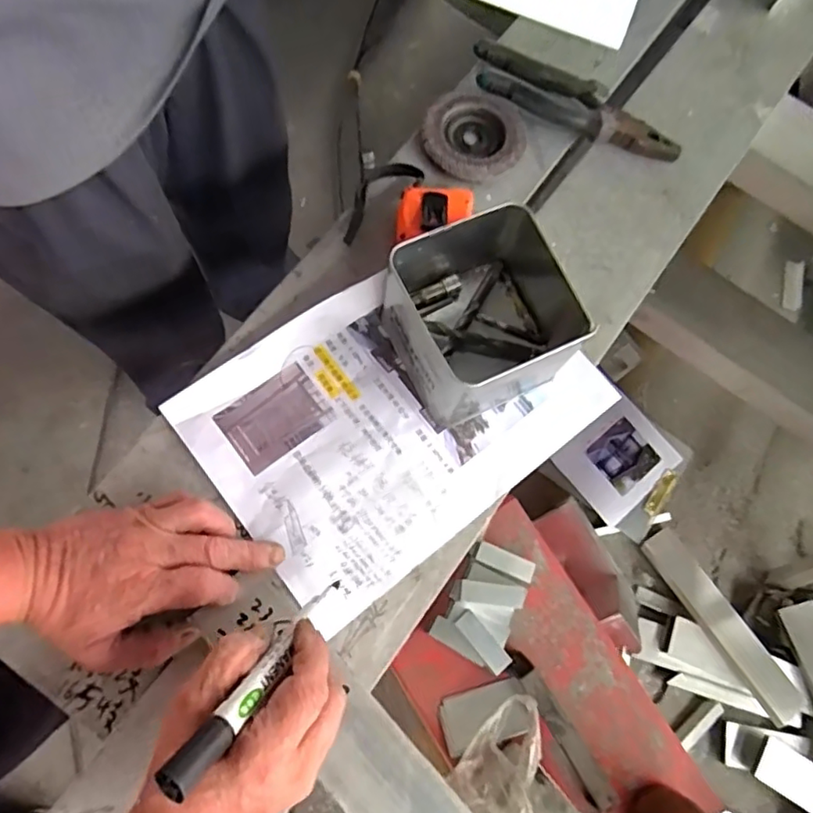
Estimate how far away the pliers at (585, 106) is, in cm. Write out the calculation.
Opposite edges: (476, 56), (680, 147)
True size across the view ~ 21.0 cm
Apparent size = sqrt((680 - 476)**2 + (147 - 56)**2) = 223 px
Focal length ~ 600 px
Depth = focal length * true size / apparent size = 600 * 21.0 / 223 = 56.5 cm
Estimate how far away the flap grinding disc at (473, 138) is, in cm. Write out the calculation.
Opposite edges: (420, 138), (526, 138)
True size across the view ~ 9.7 cm
Apparent size = 526 - 420 = 106 px
Depth = focal length * true size / apparent size = 600 * 9.7 / 106 = 54.9 cm
